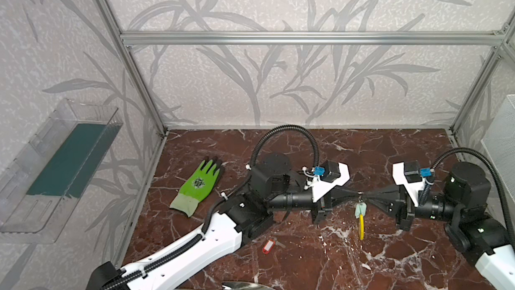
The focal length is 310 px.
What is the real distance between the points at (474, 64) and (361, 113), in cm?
41.7
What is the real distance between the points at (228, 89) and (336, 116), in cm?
43.6
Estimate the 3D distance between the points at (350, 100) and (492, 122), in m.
0.481
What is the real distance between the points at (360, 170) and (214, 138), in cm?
56.9
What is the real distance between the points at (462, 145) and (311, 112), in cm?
62.6
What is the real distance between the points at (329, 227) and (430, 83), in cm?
65.0
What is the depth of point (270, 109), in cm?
121.8
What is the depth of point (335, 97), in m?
1.179
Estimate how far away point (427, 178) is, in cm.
58.0
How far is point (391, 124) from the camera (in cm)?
128.7
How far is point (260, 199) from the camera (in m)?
0.565
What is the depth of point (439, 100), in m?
1.194
